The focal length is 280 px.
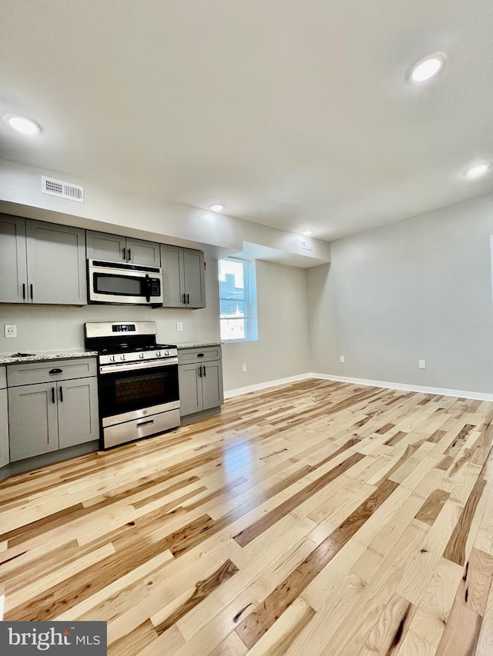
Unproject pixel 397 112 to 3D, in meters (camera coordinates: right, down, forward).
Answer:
(1.13, -1.62, 2.10)

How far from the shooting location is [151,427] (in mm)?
2990

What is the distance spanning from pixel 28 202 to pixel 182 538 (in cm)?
281

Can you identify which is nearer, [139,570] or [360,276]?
[139,570]

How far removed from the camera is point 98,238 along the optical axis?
2.99 meters

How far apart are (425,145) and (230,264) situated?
297cm

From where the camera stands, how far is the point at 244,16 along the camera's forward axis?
1420mm

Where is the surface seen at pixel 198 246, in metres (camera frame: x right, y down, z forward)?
(-0.63, -1.07, 3.67)

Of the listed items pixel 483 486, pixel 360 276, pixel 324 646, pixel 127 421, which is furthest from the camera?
pixel 360 276

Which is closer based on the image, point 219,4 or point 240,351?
point 219,4

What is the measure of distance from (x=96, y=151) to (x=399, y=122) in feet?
8.13

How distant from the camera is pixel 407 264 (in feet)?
14.3

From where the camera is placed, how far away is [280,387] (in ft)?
16.5

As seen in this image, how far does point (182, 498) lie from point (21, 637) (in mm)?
914

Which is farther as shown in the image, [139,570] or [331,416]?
[331,416]

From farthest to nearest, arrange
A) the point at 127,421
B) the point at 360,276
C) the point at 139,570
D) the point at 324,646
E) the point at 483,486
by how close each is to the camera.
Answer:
the point at 360,276, the point at 127,421, the point at 483,486, the point at 139,570, the point at 324,646

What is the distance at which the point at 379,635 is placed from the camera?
0.98 m

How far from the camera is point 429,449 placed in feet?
7.81

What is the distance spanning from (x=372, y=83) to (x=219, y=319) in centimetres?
322

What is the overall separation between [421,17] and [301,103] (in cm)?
73

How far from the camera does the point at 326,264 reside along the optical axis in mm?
5531

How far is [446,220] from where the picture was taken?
397 centimetres

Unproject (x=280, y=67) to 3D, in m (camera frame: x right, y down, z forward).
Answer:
(0.20, -1.59, 1.70)
